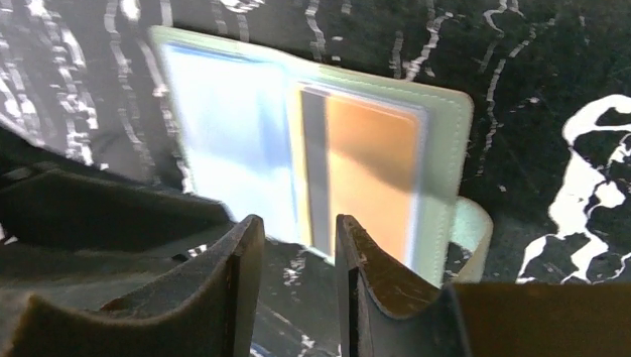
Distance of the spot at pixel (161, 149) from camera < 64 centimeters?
yes

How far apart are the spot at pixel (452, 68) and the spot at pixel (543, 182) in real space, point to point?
0.046 meters

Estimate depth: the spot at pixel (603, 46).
0.110 meters

